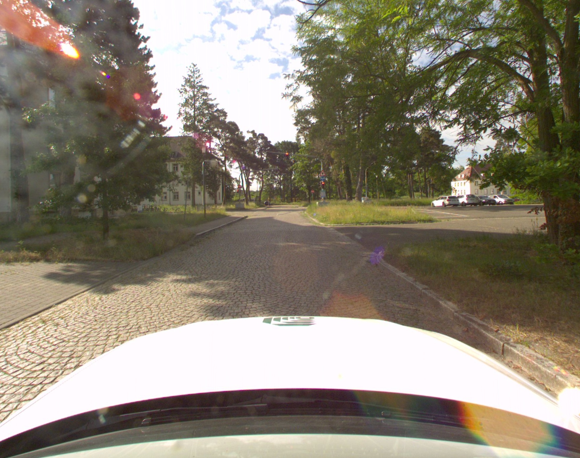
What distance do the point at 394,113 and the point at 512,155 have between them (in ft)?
9.42

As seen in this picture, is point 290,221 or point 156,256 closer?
point 156,256

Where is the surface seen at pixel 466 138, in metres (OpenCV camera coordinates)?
(4.73, -2.40, 8.37)

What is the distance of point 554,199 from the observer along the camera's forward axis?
14.2 feet

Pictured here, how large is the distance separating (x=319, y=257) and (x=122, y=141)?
893cm

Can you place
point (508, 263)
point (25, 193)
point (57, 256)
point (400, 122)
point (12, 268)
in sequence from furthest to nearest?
point (25, 193) → point (57, 256) → point (12, 268) → point (400, 122) → point (508, 263)

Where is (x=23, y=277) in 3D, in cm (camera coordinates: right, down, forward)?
(-597, 106, 714)

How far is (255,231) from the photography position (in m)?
15.5

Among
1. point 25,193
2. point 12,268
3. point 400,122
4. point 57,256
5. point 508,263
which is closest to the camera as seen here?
point 508,263

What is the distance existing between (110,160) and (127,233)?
3.59m

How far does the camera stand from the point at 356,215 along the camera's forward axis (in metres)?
19.7

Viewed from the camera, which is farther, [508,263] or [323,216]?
[323,216]

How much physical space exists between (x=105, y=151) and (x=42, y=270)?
6.54 m

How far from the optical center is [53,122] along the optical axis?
1017 cm

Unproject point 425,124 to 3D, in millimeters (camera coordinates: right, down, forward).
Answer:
(3579, -2715, 8187)

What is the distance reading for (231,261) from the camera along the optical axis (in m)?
7.97

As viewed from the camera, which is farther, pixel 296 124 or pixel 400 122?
pixel 296 124

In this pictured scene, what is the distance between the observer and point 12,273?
24.4ft

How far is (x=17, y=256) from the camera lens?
29.6 ft

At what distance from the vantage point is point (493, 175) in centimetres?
419

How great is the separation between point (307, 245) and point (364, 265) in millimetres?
3291

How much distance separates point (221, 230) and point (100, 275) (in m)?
9.88

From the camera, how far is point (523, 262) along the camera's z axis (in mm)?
5678
